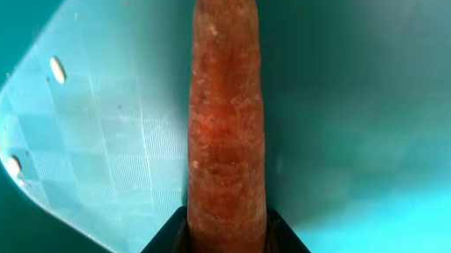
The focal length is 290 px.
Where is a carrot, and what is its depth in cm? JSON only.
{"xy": [225, 115], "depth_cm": 6.4}
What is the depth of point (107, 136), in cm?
8.3
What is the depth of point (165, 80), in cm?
7.4
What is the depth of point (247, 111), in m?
0.065
